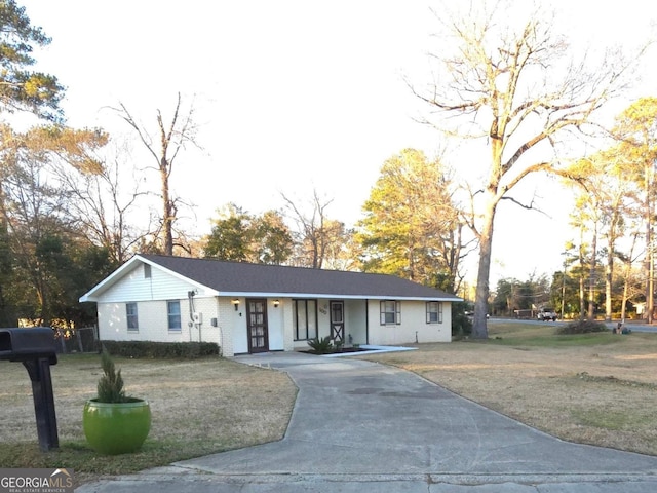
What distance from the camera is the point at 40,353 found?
5.48 meters

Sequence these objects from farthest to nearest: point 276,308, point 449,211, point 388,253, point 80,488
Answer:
1. point 388,253
2. point 449,211
3. point 276,308
4. point 80,488

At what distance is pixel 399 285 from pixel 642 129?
23689 mm

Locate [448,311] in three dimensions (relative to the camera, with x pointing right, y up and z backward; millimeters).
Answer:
(6944, -3785, -30453)

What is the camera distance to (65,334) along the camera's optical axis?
998 inches

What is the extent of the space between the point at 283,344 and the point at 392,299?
23.7 feet

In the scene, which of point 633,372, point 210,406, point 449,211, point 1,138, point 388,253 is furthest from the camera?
point 388,253

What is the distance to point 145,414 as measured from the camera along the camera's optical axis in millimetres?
5539

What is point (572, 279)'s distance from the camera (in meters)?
64.9

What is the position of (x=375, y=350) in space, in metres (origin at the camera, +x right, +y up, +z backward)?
(1.90, -4.24, -21.33)

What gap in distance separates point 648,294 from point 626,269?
231 inches

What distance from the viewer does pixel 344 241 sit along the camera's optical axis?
55.2 m

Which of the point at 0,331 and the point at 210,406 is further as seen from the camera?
the point at 210,406

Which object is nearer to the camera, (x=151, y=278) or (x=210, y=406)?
(x=210, y=406)

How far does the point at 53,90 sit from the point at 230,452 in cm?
2082

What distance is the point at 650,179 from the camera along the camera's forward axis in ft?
132

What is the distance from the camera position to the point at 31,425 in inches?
284

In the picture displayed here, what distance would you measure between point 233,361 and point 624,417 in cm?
1212

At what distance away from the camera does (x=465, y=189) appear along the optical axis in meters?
31.6

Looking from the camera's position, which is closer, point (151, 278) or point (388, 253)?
point (151, 278)

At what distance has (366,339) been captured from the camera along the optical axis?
2470cm

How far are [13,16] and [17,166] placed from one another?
30.9ft

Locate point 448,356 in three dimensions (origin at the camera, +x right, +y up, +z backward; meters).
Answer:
(4.11, -3.79, -18.02)
